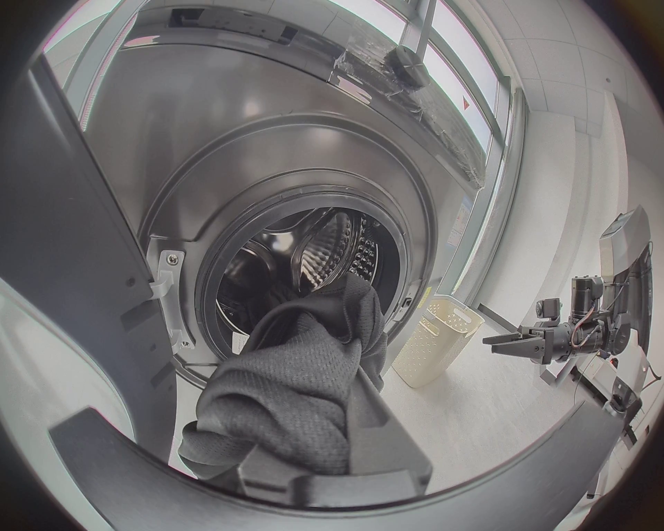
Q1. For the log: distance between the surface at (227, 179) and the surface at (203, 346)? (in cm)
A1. 19.5 centimetres.

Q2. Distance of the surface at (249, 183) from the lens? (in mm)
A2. 139 millimetres.

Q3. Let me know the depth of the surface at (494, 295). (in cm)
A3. 162.4 centimetres.

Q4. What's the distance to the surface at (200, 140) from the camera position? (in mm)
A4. 103 millimetres.

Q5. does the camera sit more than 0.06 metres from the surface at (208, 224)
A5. Yes.

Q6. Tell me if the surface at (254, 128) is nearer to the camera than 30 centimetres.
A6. Yes.

